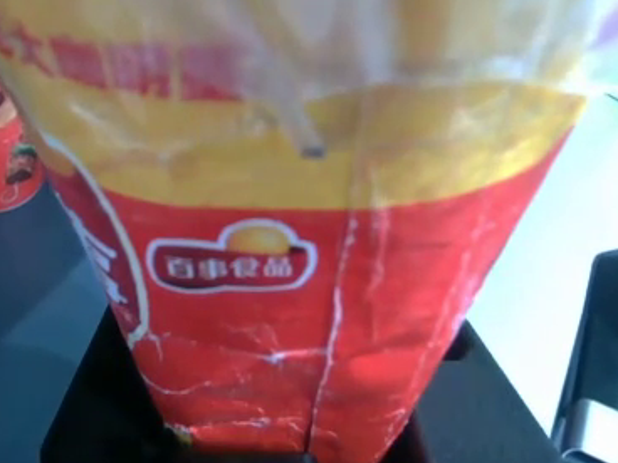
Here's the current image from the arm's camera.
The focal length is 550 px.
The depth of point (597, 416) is 17.8 inches.
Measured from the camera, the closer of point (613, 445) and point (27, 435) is point (27, 435).
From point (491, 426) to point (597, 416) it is 17.3 inches.
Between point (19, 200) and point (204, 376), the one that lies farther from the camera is point (19, 200).
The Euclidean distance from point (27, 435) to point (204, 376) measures 8.8 inches.
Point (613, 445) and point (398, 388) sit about 17.7 inches from each other.
